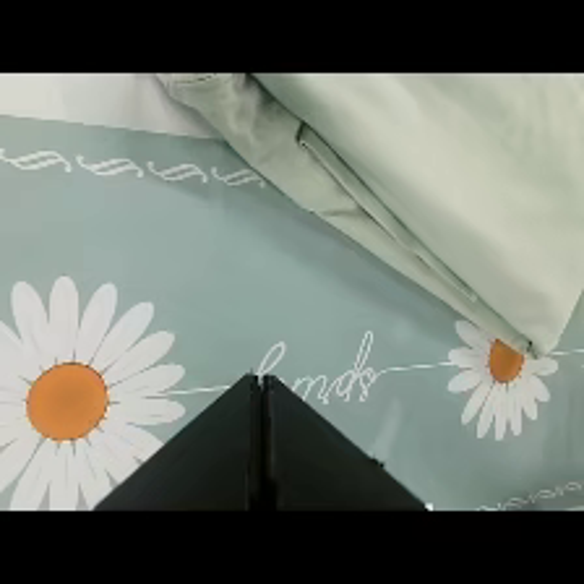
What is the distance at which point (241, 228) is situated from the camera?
34.3 cm

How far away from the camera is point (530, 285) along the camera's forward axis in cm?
44.8

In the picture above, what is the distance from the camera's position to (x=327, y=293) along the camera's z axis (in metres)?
0.38

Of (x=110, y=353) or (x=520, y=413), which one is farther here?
(x=520, y=413)

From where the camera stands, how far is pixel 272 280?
1.165 ft

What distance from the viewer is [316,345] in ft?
1.23

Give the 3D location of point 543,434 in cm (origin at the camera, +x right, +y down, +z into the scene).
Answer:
(21.2, 10.3, 48.9)

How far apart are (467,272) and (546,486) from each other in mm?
199

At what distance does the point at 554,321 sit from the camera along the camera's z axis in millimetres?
461

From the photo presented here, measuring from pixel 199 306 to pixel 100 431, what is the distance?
0.265ft

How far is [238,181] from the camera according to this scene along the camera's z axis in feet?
1.11

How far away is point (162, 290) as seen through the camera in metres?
0.32

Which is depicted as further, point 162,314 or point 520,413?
point 520,413

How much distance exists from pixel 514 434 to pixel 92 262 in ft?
1.12

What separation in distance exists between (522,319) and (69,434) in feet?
1.05

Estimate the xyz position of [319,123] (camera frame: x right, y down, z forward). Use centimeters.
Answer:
(2.7, -10.3, 36.1)

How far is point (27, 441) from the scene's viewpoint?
293 millimetres

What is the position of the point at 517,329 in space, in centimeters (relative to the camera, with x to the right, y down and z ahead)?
(17.9, 2.0, 45.7)

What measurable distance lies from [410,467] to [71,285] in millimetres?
254

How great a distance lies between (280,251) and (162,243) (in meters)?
0.07

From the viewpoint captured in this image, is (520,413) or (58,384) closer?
(58,384)
